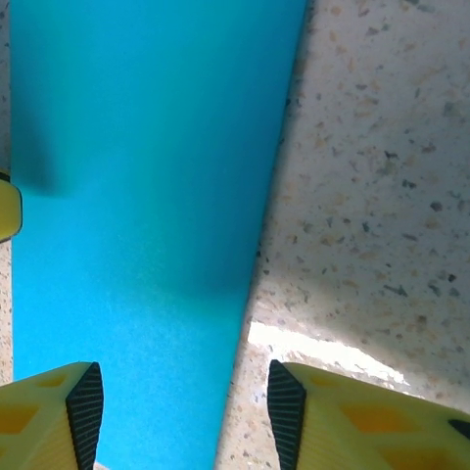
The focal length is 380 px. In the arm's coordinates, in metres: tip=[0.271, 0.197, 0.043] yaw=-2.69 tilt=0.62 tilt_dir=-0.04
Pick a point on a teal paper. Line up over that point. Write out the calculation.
Teal paper: at (149, 102)
Where the gripper would land: (242, 330)
Offset right in the image ≈ -0.031 m
Offset up in the image ≈ 0.071 m
Image right, in the arm's axes = (cos(yaw), sin(yaw)) = (cos(-2.69), sin(-2.69)) = (-0.900, -0.436)
Image up, in the arm's axes = (-sin(yaw), cos(yaw)) = (0.436, -0.900)
Move = offset right * image right + offset up * image up = -0.031 * (-0.900, -0.436) + 0.071 * (0.436, -0.900) = (0.059, -0.050) m
Goal = tip + move = (0.271, 0.197) + (0.059, -0.050) = (0.330, 0.147) m
Distance to move = sqrt(0.059^2 + (-0.050)^2) = 0.077 m
Lined up before moving (within 0.02 m)? 0.077 >= 0.02, so no
